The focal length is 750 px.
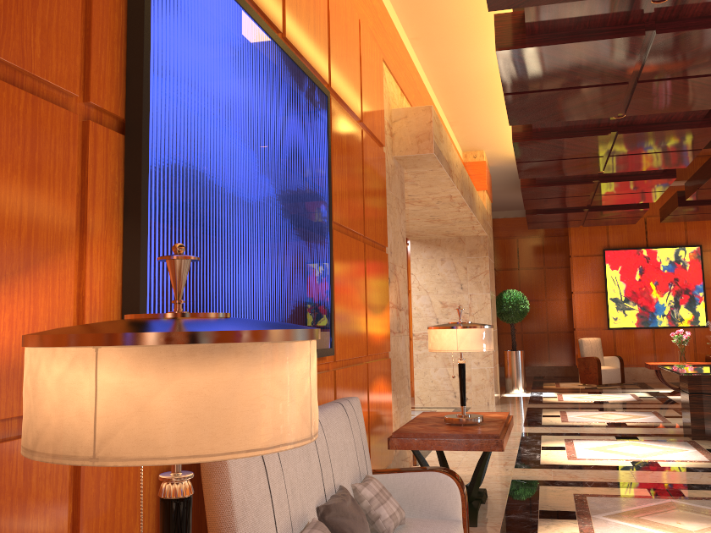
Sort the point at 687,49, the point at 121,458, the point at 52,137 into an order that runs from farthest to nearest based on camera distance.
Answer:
the point at 687,49 > the point at 52,137 > the point at 121,458

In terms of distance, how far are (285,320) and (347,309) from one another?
1271 mm

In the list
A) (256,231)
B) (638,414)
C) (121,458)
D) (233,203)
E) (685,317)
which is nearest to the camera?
(121,458)

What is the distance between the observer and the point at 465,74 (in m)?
8.62

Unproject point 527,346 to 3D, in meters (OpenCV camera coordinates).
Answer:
(4.28, 1.98, 18.71)

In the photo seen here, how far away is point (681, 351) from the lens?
1327cm

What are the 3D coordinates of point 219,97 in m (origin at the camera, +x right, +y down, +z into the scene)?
(-0.49, -0.61, 2.70)

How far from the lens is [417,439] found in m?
4.75

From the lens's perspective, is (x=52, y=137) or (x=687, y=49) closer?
(x=52, y=137)

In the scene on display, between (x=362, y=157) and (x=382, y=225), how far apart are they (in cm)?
69

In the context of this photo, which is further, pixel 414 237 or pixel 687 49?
pixel 414 237

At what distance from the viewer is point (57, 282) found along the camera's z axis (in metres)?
1.85

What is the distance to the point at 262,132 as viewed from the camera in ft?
10.2

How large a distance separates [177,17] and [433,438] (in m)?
3.18

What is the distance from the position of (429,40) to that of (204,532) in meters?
6.06

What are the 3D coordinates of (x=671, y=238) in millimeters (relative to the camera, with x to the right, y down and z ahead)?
(6778, -611, 16021)

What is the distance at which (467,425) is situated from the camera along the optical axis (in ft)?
16.7

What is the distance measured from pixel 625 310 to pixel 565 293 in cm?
257

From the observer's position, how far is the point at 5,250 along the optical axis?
168 centimetres

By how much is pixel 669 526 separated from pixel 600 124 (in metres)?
4.54

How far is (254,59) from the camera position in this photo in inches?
120

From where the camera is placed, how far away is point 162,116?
2286mm

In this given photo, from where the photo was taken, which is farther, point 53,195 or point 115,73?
point 115,73
